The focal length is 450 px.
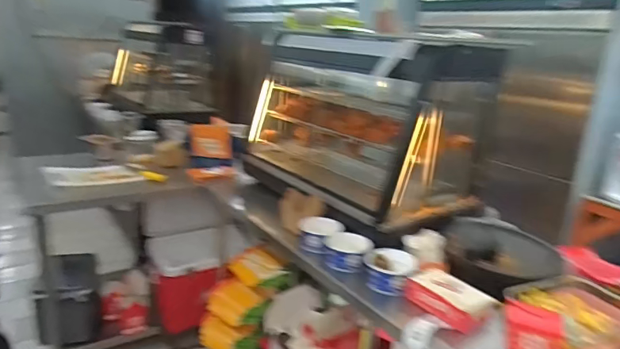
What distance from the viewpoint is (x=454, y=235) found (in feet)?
4.18

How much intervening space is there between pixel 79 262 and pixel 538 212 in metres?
2.17

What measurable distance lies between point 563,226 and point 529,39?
0.95m

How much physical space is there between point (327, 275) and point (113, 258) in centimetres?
152.9

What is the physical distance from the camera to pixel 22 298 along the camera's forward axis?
207.1cm

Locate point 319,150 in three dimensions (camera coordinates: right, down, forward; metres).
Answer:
(0.035, -0.092, 1.713)

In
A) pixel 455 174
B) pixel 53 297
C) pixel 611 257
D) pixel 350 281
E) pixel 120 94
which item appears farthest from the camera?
pixel 120 94

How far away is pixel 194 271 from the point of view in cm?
191.5

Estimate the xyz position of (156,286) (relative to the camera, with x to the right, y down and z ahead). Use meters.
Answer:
(-0.632, 0.462, 1.846)

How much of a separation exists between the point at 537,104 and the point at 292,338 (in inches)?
73.30

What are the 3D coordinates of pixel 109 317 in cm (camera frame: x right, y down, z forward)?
(-83.4, 59.4, 186.0)

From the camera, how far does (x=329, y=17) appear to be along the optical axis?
174.6cm

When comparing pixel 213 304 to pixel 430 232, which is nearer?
pixel 430 232

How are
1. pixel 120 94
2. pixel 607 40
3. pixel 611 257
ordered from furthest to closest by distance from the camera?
1. pixel 120 94
2. pixel 611 257
3. pixel 607 40

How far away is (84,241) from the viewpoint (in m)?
2.21

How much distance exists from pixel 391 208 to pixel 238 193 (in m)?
0.82

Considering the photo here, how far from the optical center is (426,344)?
0.97m

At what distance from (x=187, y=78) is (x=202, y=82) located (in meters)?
0.12

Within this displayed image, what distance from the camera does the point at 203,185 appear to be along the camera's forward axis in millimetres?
1864

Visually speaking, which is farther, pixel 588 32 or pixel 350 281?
pixel 588 32

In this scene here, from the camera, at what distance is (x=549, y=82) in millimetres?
2346

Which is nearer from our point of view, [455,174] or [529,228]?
[455,174]

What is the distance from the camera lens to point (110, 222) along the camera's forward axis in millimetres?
2327
